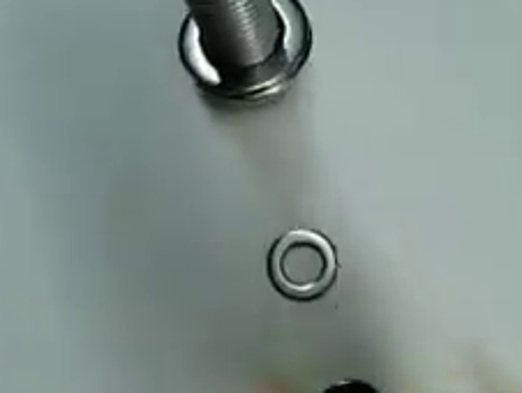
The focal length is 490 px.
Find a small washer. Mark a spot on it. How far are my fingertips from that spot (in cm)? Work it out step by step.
Where the fingertips would meet: at (372, 390), depth ≈ 12.8 cm
Small washer: at (315, 285), depth ≈ 13.0 cm
Forward = object depth - fingertip depth = 13.0 - 12.8 = 0.2 cm
Right of the fingertips ≈ -1.6 cm
Down from the fingertips ≈ -3.0 cm
Distance = √(forward² + right² + down²) = √(0.2² + (-1.6)² + (-3.0)²) = 3.4 cm
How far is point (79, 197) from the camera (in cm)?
13.5
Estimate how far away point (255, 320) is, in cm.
12.8
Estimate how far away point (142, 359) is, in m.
0.126
